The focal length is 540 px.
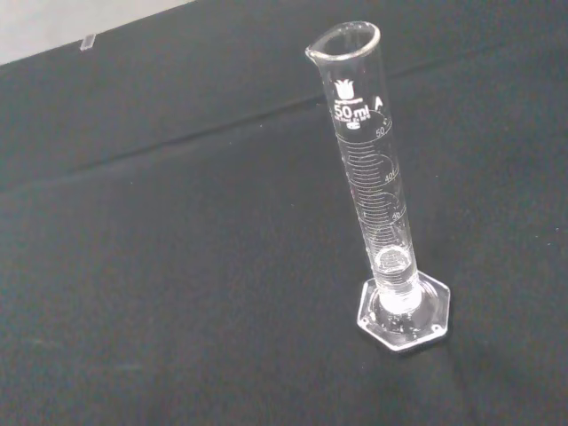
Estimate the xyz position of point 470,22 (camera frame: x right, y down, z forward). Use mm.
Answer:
(191, -199, 568)

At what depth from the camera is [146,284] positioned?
1.437 ft

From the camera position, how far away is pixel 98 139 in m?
0.611

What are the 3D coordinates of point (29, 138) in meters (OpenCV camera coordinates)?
(-0.309, -0.091, 0.659)

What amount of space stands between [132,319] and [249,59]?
35.6 centimetres

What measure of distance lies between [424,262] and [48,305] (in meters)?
0.305

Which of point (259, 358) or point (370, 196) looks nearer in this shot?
point (370, 196)

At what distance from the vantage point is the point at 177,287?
42.6 cm

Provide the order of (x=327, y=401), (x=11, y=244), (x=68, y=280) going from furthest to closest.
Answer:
(x=11, y=244)
(x=68, y=280)
(x=327, y=401)

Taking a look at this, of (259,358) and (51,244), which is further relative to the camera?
(51,244)

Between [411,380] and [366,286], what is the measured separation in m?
0.073

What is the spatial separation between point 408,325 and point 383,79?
0.560ft

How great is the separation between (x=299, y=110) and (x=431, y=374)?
0.308 m

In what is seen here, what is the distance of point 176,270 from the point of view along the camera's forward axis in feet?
1.442

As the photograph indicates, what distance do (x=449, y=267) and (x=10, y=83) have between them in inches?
27.19

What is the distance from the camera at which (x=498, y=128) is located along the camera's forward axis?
17.74 inches

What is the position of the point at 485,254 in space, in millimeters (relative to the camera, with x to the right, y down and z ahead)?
(135, 27, 370)

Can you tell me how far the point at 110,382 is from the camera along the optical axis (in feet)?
1.254

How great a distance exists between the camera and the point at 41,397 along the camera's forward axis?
0.391m

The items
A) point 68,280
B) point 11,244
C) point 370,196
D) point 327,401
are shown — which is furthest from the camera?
point 11,244

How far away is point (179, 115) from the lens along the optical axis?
1.967 ft

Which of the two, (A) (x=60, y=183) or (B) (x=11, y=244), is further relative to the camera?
(A) (x=60, y=183)

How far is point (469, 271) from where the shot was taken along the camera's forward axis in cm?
36.4
